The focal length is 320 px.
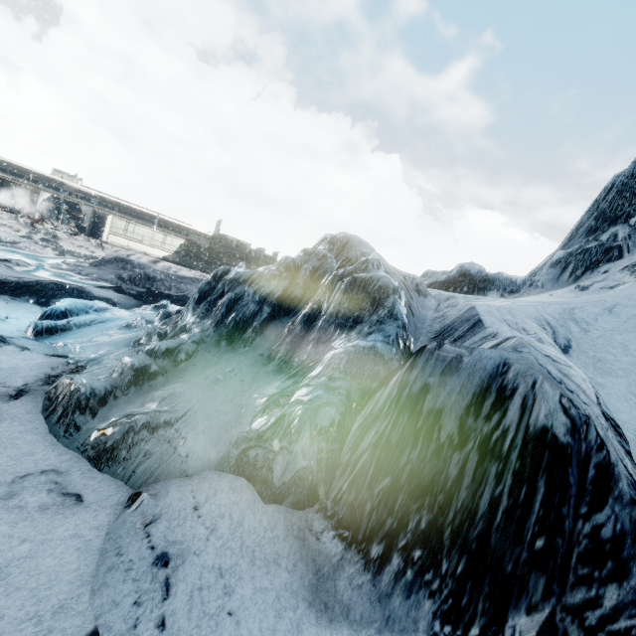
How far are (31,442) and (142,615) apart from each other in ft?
10.6

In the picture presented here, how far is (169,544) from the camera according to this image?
3.29 metres

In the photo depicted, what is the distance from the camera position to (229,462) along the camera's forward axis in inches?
166

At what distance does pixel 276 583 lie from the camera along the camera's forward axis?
3121 millimetres

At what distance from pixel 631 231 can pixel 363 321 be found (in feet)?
59.9

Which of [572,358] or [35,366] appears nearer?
[35,366]

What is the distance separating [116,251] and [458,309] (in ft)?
106

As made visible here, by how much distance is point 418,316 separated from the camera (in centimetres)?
894

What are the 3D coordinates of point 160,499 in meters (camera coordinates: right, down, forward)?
(-1.93, 2.22, 3.89)

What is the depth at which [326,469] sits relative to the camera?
3.97 meters

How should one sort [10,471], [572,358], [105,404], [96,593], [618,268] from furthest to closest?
[618,268] → [572,358] → [105,404] → [10,471] → [96,593]

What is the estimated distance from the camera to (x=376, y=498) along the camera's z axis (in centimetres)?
343

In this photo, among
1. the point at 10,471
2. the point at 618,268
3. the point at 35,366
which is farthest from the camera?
the point at 618,268

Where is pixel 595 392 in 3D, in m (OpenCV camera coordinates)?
(2.84, 0.76, 3.25)

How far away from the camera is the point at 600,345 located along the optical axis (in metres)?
7.40

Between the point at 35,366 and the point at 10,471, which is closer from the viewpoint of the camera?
the point at 10,471

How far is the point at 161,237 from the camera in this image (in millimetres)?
34031

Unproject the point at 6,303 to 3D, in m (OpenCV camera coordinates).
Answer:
(-9.41, -0.44, 9.60)

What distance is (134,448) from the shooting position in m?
4.47

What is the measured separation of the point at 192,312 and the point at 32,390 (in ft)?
9.69

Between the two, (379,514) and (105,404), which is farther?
(105,404)

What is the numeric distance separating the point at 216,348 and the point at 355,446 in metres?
3.35

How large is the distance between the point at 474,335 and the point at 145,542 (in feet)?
18.3
